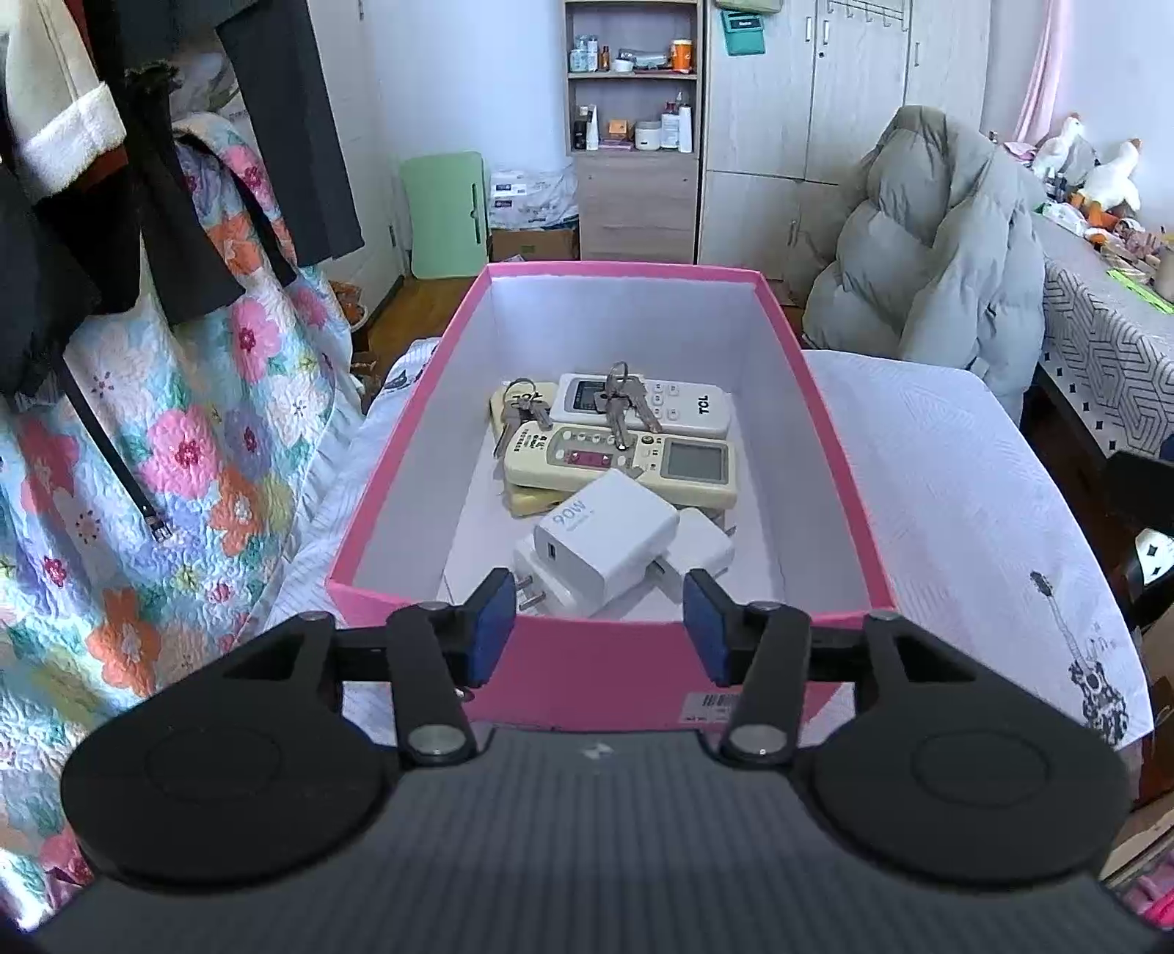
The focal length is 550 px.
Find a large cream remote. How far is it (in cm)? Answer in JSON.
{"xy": [690, 472], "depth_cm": 31.9}
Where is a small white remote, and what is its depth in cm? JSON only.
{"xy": [687, 409], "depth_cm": 37.1}
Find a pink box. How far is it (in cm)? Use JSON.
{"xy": [430, 528], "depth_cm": 28.3}
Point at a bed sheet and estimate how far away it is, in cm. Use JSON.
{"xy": [976, 531], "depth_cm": 31.9}
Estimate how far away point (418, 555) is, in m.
0.26
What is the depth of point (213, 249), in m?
0.74
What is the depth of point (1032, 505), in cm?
33.2
